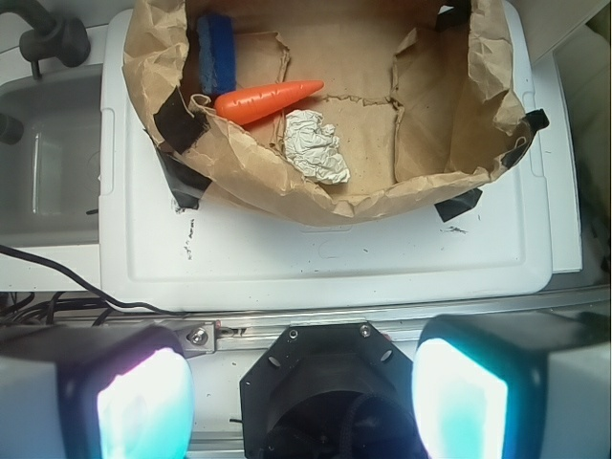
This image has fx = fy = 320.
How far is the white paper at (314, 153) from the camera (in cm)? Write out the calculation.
Actual size ~ 5.8 cm
Edge pixels: (300, 110), (323, 182)
Size in pixels = sqrt((323 - 300)**2 + (182 - 110)**2) = 76 px
Distance from the camera = focal length * actual size / size in pixels = 320 * 5.8 / 76 = 24.4 cm
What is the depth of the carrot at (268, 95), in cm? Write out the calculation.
Actual size ~ 2.3 cm
Edge pixels: (265, 85), (274, 112)
Size in pixels = sqrt((274 - 265)**2 + (112 - 85)**2) = 28 px
Distance from the camera = focal length * actual size / size in pixels = 320 * 2.3 / 28 = 26.3 cm
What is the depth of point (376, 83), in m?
0.285
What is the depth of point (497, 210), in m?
0.278
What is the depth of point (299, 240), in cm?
27.8
